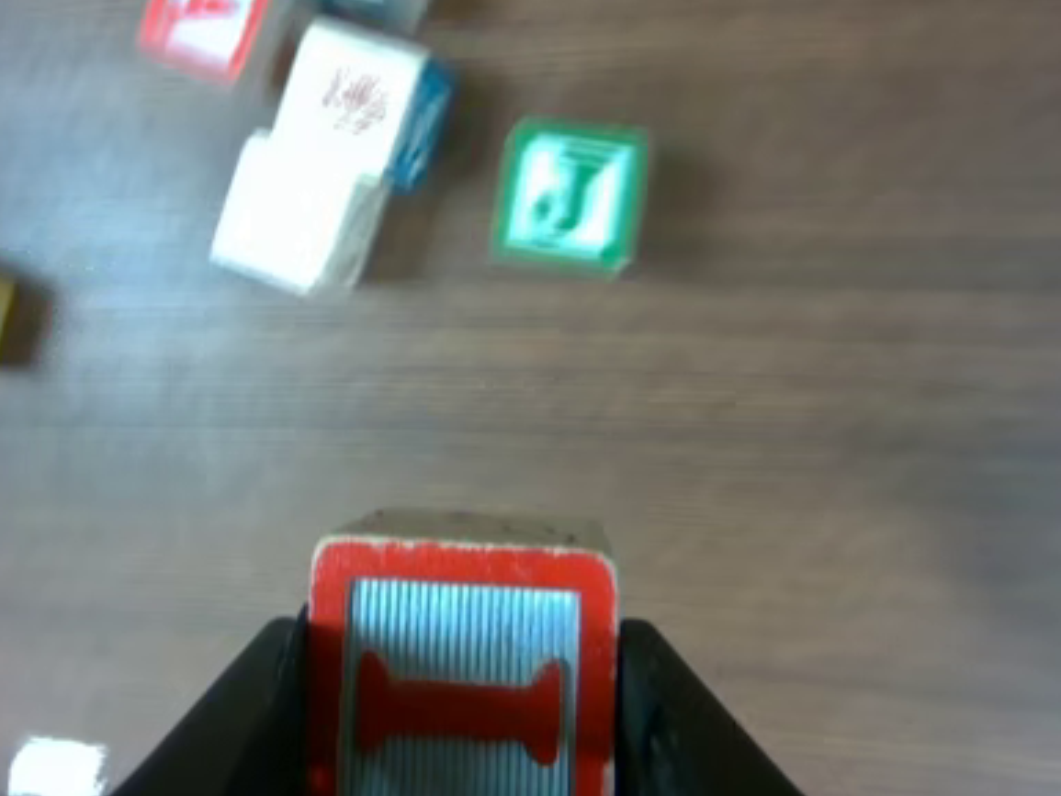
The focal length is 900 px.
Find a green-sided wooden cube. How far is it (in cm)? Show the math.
Pixel: (571, 163)
Opposite edges: (562, 264), (582, 125)
Span in the image = sqrt((582 - 562)^2 + (264 - 125)^2) = 140 px
Actual span: about 3.2 cm
Distance = focal length * actual span / span in the image = 900 * 3.2 / 140 = 20.6 cm
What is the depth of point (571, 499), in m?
0.237
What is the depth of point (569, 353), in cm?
23.5
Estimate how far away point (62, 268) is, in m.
0.266
